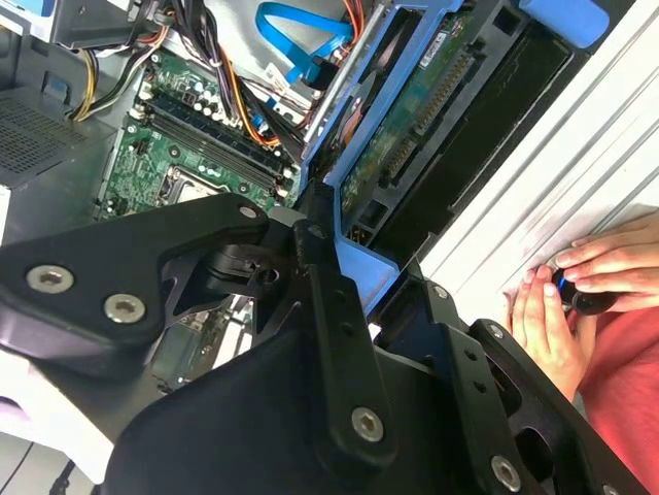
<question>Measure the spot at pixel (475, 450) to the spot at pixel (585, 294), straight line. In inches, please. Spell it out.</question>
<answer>Seventeen inches.</answer>
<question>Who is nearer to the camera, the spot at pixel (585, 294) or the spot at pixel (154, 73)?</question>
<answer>The spot at pixel (154, 73).</answer>
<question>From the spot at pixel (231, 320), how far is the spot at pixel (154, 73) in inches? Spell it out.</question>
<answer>Eleven inches.</answer>
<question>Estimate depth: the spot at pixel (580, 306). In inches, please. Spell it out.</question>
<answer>Seventeen inches.</answer>
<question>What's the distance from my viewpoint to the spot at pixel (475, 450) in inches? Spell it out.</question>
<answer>Three inches.</answer>
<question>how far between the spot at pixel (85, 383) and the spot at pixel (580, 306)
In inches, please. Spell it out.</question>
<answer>Nineteen inches.</answer>
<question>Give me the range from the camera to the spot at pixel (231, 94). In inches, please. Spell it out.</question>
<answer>Thirteen inches.</answer>
